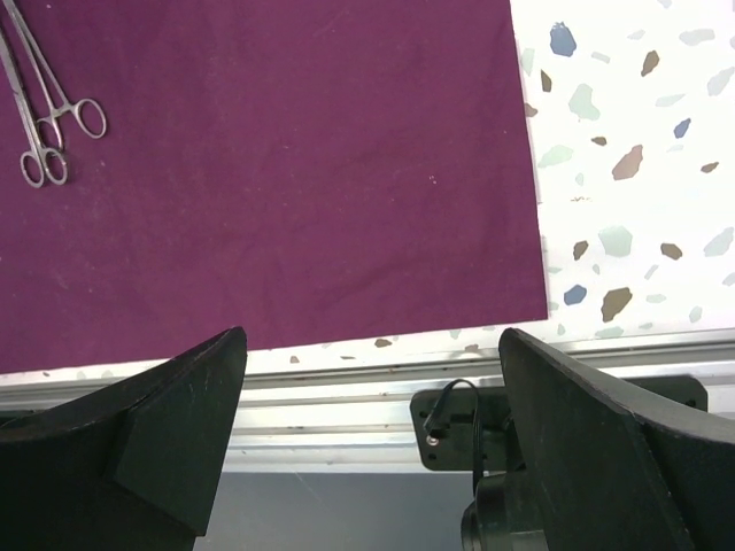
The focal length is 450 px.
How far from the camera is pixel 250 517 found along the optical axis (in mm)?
447

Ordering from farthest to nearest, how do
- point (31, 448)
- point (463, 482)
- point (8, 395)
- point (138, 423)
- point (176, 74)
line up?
point (8, 395) → point (463, 482) → point (176, 74) → point (138, 423) → point (31, 448)

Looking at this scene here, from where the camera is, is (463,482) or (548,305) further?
(463,482)

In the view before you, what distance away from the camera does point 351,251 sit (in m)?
0.323

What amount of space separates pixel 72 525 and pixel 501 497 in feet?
0.668

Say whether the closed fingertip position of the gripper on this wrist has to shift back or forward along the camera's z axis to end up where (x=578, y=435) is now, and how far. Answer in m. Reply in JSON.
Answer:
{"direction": "back", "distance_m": 0.058}

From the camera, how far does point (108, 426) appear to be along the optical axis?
7.3cm

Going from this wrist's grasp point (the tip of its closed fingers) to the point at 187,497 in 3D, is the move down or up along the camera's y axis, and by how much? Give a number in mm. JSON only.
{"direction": "down", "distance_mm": 31}

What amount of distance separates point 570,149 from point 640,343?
13.8 centimetres

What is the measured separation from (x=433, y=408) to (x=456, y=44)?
251mm

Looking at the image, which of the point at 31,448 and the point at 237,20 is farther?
the point at 237,20

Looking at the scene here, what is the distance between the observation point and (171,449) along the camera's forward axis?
95 mm

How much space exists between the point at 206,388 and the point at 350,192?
0.707 ft

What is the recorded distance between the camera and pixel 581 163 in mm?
271

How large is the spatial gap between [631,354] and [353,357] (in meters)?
0.199

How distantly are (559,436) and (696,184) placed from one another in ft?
0.769

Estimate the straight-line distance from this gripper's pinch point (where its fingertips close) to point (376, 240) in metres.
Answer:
0.173

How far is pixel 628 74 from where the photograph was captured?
24.9cm

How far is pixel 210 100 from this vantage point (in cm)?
31.0

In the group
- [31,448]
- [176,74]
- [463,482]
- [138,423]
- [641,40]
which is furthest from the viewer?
[463,482]

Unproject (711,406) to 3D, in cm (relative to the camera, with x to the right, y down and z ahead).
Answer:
(22.6, 8.4, 30.2)

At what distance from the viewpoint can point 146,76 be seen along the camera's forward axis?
315mm

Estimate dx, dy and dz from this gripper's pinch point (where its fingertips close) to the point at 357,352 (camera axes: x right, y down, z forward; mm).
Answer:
(-14, 37, 206)

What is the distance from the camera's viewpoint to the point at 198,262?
35.7cm

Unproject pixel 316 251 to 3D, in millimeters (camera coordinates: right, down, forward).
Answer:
(-44, -22, 330)

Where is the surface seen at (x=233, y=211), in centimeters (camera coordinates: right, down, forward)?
(-10.6, -5.3, 33.5)

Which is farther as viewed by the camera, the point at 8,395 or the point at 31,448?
the point at 8,395
